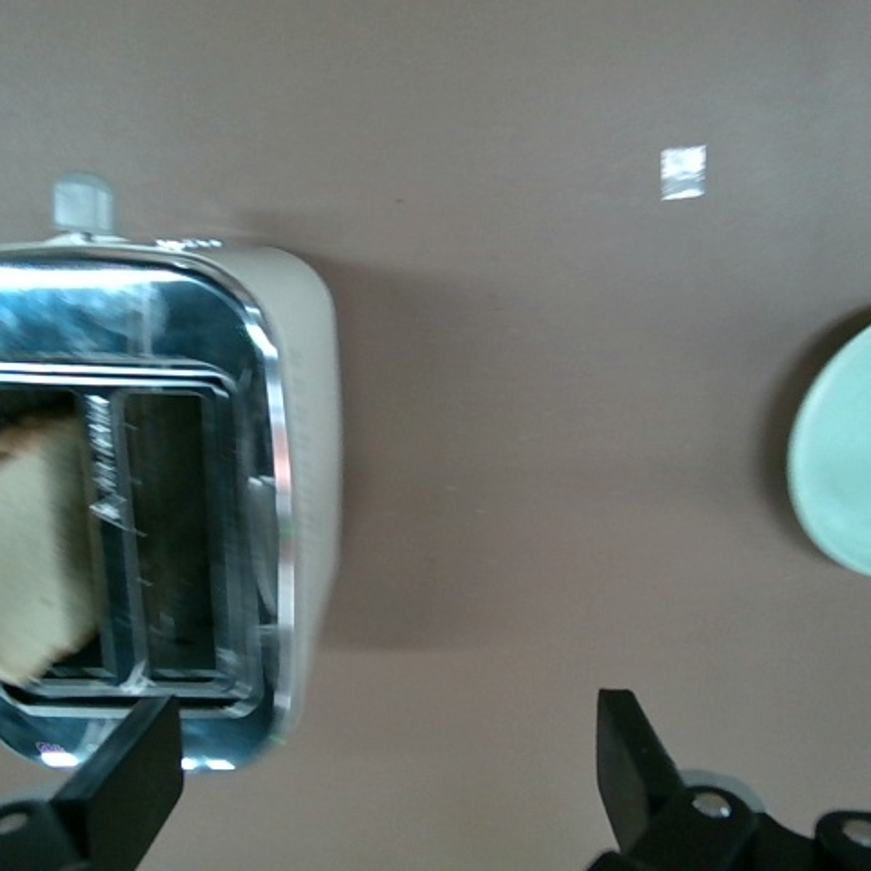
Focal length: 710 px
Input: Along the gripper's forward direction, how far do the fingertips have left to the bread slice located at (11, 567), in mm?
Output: 111 millimeters
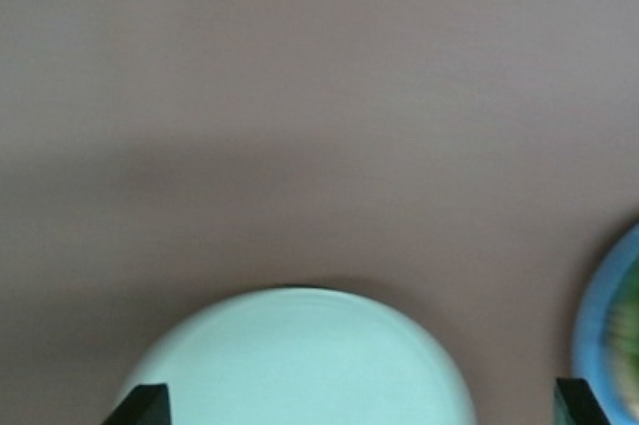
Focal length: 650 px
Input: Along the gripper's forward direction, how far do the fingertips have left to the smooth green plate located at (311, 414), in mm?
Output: 215 millimeters
